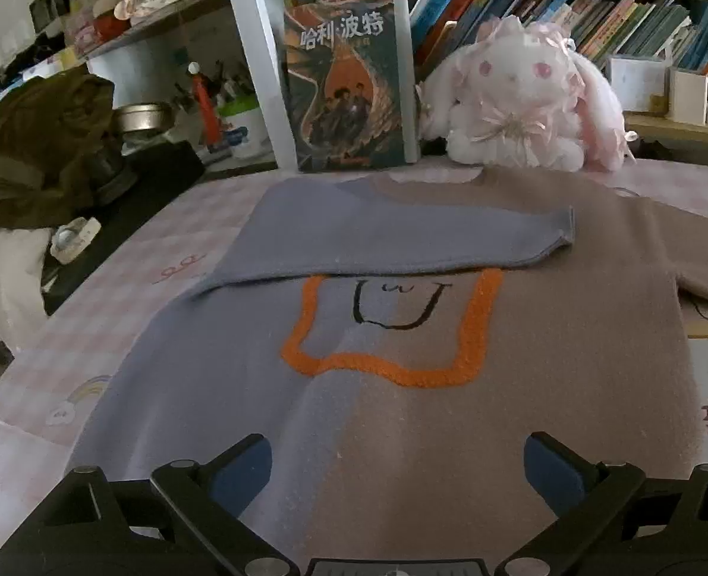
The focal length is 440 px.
So how far away from us is the point at (297, 465) in this picture? Use centimetres. Just the number.
Answer: 20.9
Between the point at (318, 431) and the point at (652, 183), which is at greater depth?
Answer: point at (652, 183)
I want to know how far the point at (207, 0) is from the camera. Use centimetres. Just the number.
Answer: 59.5
What's the camera depth reading for the point at (502, 331)? Use centimetres. Just the number.
Answer: 25.3
Out of the point at (219, 256) and the point at (90, 158), which one is the farther away?
Answer: point at (90, 158)
Between the point at (652, 183) and the point at (90, 158), how far is it? Use centimetres. Just the number.
Answer: 73.3
